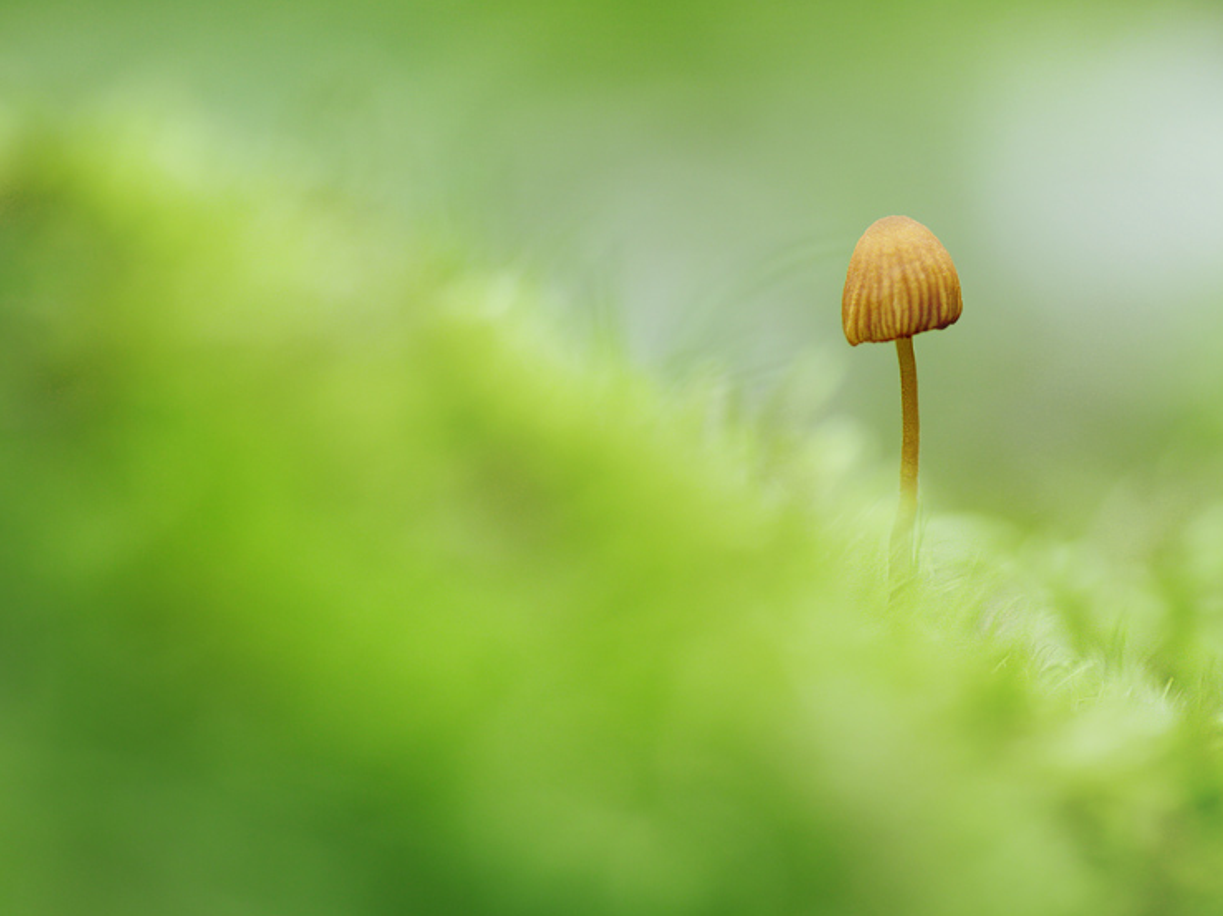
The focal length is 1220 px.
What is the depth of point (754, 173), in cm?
11.7
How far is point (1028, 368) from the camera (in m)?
0.116
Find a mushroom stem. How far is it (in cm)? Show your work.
Position in the image: (908, 467)
Edge pixels: (899, 587), (908, 338)
Apparent span = sqrt((908 - 899)^2 + (587 - 338)^2) = 249 px
Physical span: about 2.3 cm
Depth = focal length * physical span / apparent span = 1220 * 2.3 / 249 = 11.3 cm
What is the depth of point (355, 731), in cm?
10.9
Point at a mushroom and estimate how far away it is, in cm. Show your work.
Position in the image: (902, 312)
Edge pixels: (899, 216), (899, 587)
Apparent span = 587 - 216 = 371 px
Physical span: about 3.4 cm
Depth = focal length * physical span / apparent span = 1220 * 3.4 / 371 = 11.2 cm
